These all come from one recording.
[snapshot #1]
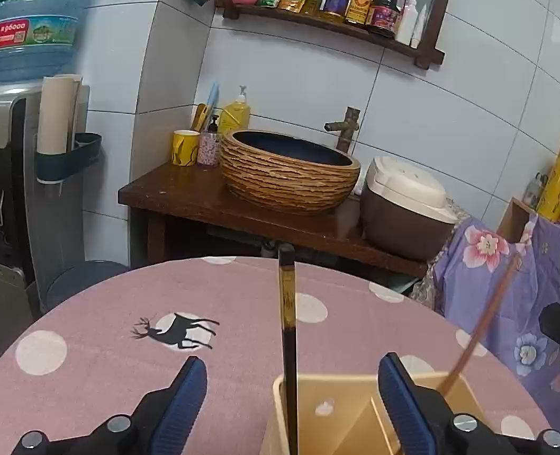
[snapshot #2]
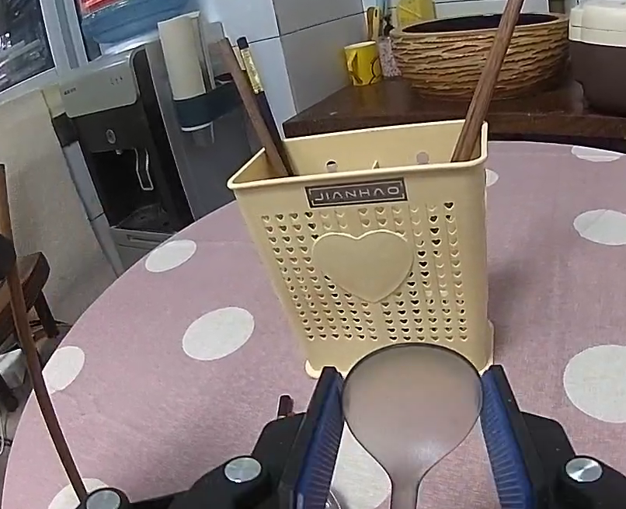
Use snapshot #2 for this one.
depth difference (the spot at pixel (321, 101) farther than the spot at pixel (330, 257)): 840 millimetres
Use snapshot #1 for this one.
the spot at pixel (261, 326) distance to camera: 422 millimetres
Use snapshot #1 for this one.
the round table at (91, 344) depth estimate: 318 millimetres
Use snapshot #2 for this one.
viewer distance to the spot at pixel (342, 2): 1139 millimetres
